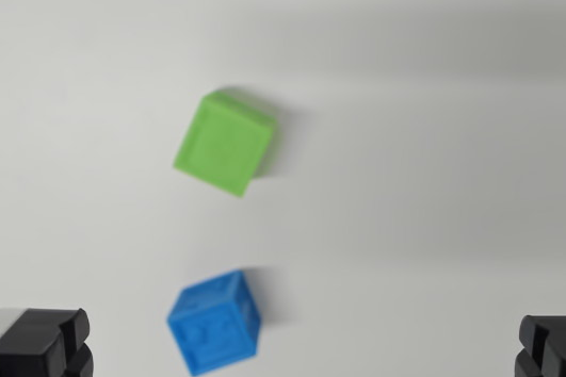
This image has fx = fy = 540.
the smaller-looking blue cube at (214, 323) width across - 73 mm
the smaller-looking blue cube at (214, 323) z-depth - 407 mm
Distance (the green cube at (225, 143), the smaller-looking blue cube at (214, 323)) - 137 mm
